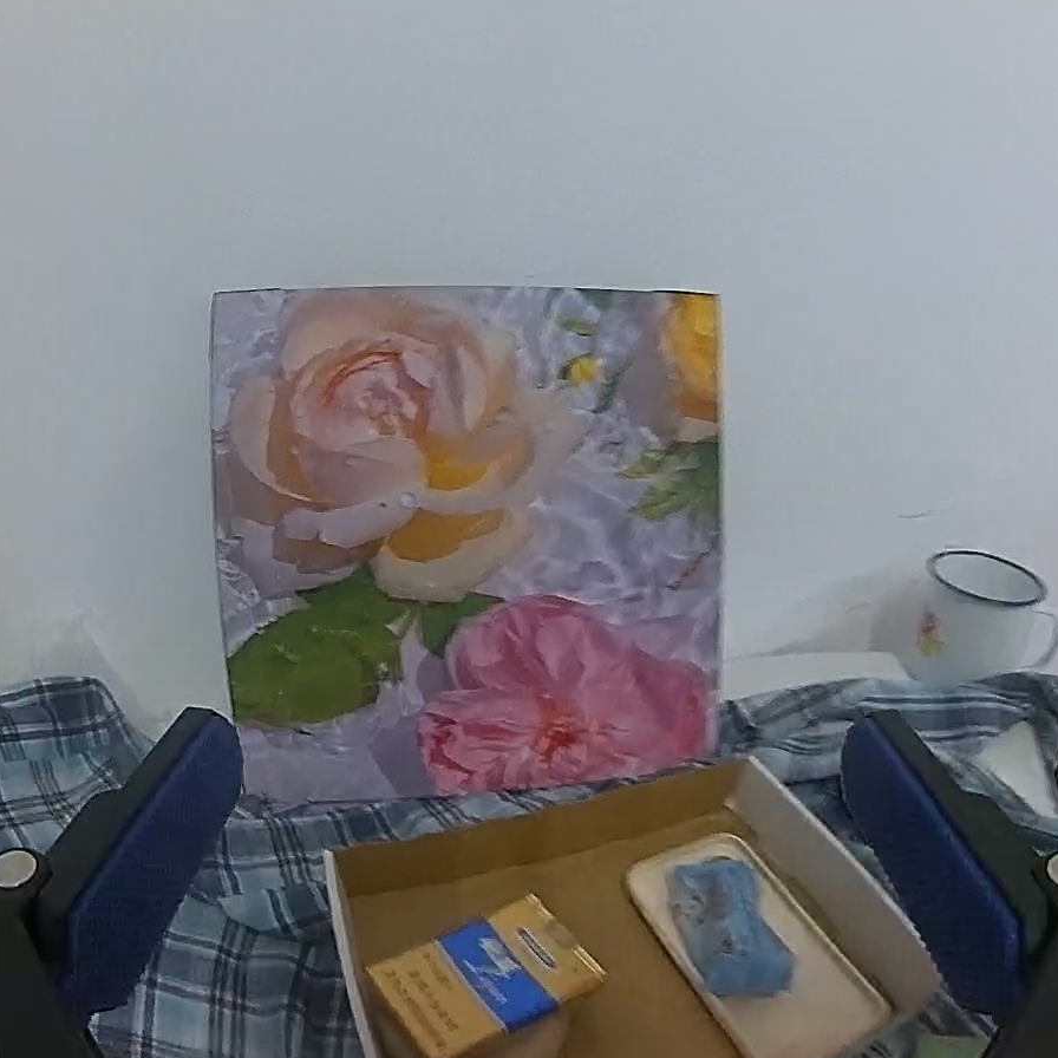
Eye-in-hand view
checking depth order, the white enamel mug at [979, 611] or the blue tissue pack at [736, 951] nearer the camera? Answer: the blue tissue pack
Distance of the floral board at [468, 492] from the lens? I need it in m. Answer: 0.401 m
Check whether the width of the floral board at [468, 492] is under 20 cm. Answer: no
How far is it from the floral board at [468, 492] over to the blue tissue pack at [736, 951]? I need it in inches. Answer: 10.8 in
